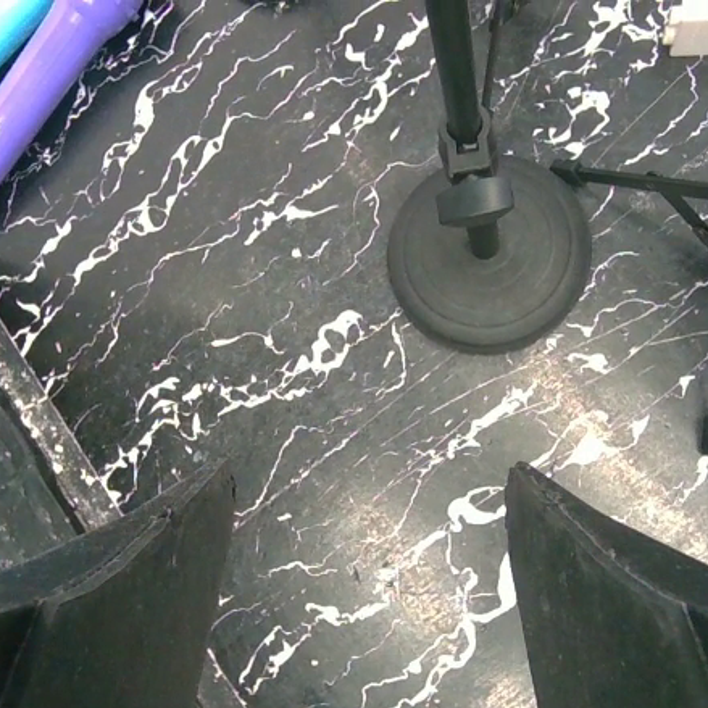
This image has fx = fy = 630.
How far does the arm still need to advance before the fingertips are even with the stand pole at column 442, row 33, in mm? 113mm
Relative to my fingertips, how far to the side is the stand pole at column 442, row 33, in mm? Right by 21mm
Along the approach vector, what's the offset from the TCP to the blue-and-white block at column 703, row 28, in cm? 27.9cm
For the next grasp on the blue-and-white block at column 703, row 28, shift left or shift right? Right
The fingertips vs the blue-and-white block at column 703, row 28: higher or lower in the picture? Lower
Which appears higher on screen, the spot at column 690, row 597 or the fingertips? The fingertips
